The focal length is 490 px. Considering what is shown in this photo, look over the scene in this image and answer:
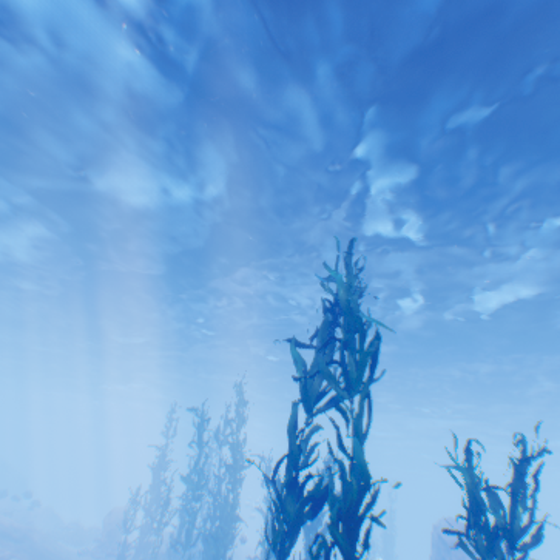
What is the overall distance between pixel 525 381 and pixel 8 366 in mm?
44563

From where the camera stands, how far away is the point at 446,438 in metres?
49.2

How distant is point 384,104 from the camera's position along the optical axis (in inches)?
469

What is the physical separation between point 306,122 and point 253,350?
20.7 m

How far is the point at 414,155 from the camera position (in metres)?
13.4

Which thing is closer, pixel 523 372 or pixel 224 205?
pixel 224 205

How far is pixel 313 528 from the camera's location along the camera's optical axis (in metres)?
14.5

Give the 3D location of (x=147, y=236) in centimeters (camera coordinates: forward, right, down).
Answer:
(1963, -531, -173)

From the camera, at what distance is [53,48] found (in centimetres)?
1174

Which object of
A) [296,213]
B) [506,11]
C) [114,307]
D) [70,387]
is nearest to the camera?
[506,11]

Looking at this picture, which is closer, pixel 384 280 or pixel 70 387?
pixel 384 280

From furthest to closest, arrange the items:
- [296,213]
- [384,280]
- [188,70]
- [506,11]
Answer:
[384,280] > [296,213] > [188,70] > [506,11]

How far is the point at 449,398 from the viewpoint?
35.4m

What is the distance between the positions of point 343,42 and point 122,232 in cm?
1220

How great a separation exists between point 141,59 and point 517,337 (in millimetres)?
20451

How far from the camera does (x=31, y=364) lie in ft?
148

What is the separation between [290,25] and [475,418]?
3712 cm

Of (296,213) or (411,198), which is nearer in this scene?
(411,198)

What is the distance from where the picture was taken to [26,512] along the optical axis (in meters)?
36.5

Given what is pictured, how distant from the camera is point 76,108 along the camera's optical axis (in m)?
13.5

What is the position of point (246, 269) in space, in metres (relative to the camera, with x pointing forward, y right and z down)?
(21.05, -1.46, -0.46)

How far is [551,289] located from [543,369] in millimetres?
10193

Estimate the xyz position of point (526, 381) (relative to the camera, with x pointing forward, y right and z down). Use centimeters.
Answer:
(2952, 1464, 605)
